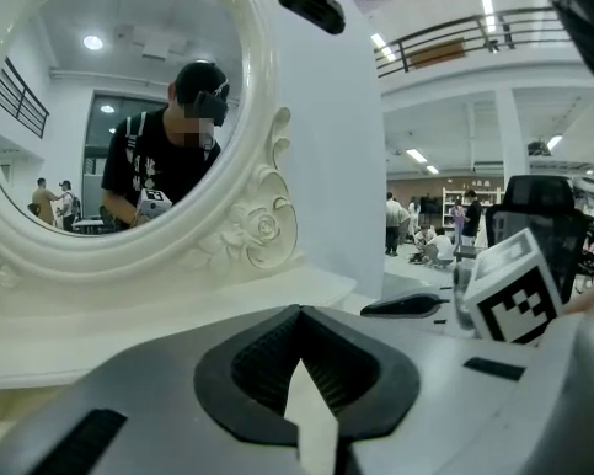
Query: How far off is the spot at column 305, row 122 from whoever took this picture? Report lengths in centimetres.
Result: 37.2 cm.
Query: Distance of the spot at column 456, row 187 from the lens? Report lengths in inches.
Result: 139.2 in.
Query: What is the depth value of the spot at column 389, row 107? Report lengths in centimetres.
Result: 219.8 cm.
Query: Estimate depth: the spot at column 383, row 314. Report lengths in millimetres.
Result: 205 mm.
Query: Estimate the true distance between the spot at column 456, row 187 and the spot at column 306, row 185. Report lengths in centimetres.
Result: 501.9 cm.
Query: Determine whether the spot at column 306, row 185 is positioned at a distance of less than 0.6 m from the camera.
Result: Yep.
